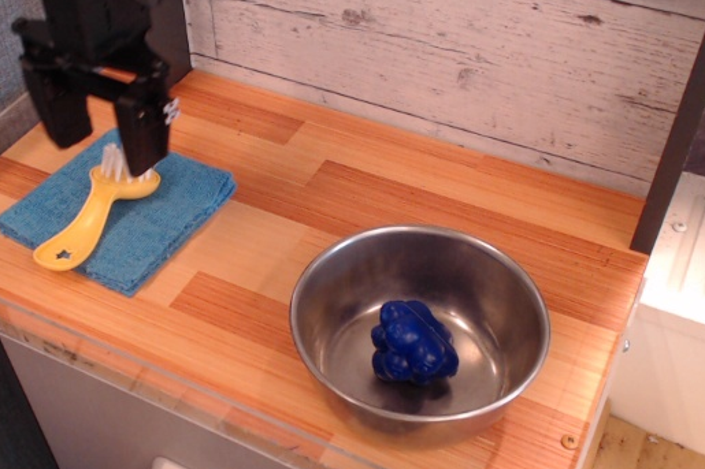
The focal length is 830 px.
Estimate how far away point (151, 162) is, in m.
0.448
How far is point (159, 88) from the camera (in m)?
0.407
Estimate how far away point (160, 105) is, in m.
0.410
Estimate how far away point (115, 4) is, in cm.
40.9
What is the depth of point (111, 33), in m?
0.413
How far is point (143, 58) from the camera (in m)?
0.409
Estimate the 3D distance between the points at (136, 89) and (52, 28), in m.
0.051
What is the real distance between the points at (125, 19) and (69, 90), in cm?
6.6
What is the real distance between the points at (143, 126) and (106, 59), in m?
0.037
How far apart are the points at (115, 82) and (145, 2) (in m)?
0.044
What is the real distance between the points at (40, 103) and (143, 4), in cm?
8.0
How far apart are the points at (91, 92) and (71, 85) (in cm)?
1.4
